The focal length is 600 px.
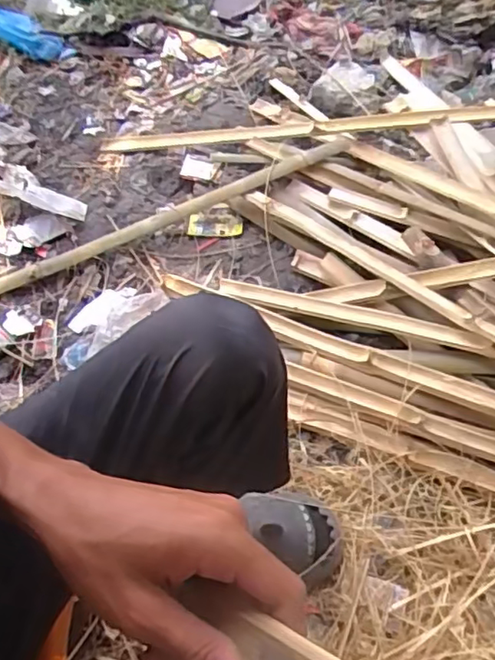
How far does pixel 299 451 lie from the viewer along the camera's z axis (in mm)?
917

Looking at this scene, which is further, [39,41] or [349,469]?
[39,41]

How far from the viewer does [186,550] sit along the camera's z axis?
282 millimetres

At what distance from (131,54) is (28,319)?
700 millimetres

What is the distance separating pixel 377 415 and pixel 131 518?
0.68 metres

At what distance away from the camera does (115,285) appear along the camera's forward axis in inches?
42.95

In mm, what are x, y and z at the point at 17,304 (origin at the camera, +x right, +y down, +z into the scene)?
(-401, -45, 1040)

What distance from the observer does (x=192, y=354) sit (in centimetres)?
46.3

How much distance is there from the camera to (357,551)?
83.4 centimetres

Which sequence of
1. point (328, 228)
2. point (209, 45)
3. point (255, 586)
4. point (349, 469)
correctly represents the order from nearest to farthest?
point (255, 586), point (349, 469), point (328, 228), point (209, 45)

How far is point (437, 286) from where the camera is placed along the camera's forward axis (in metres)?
1.00

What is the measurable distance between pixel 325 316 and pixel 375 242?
188 mm

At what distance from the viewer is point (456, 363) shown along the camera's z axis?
0.96 m

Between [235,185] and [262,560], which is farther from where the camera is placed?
[235,185]

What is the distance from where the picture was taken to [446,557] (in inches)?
32.49

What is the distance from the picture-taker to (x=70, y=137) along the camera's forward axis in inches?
49.11

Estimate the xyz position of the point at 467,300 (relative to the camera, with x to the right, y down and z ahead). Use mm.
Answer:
(354, -47, 962)

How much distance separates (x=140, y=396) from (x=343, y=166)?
2.719 ft

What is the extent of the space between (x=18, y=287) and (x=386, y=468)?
0.70 m

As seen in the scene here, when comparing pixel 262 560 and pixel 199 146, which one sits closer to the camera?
pixel 262 560

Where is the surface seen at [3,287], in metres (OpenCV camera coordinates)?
(-0.433, -0.075, 1.058)

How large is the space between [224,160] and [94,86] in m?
0.38

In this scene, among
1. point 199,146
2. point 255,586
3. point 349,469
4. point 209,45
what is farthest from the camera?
point 209,45
